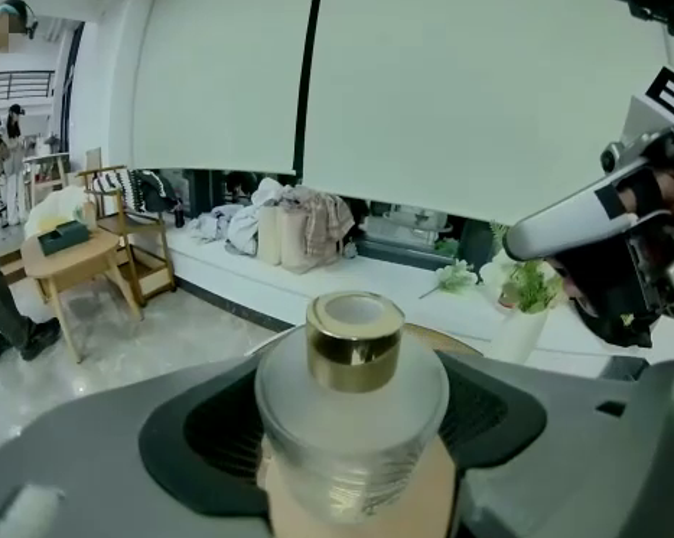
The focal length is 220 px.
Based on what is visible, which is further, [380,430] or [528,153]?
[528,153]

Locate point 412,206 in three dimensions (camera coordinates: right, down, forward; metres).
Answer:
(0.304, -0.251, 0.830)

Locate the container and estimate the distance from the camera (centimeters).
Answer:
(351, 427), 7.4 centimeters

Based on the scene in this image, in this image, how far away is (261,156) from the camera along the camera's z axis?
37.77 inches

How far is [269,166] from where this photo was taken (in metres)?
0.967

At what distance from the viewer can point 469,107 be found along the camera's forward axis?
59.2cm

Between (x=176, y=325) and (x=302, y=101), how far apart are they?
1309mm

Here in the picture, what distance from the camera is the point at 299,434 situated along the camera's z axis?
74 millimetres

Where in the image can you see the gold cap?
[355, 335]

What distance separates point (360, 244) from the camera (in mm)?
1084

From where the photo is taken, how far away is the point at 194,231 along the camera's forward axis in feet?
3.563

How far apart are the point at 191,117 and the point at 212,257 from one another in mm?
890

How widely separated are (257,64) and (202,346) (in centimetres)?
141.5

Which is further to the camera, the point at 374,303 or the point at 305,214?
the point at 305,214

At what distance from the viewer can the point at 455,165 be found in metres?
0.700

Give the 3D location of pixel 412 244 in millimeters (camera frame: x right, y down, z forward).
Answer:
(403, -129, 1126)

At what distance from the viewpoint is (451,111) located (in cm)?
62.4

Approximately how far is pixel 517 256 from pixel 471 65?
915mm

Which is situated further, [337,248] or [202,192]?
[202,192]
